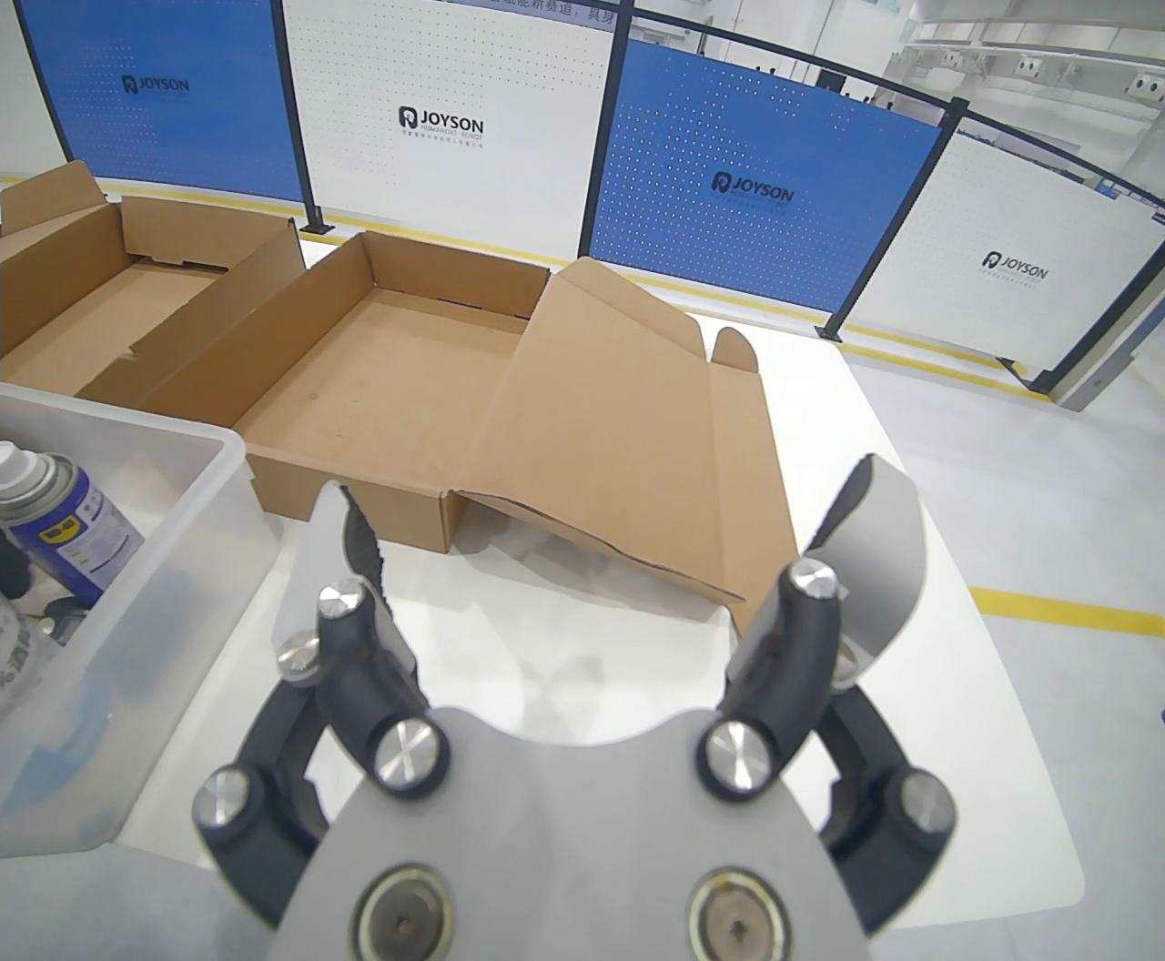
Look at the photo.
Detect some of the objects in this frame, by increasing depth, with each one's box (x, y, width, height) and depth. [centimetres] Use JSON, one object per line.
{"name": "open cardboard box", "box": [126, 233, 670, 397], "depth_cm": 35.3}
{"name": "white partition panel", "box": [284, 0, 327, 259], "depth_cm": 199.0}
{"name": "blue partition panel", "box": [591, 41, 347, 270], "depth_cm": 201.9}
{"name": "white partition panel", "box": [851, 136, 314, 236], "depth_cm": 205.3}

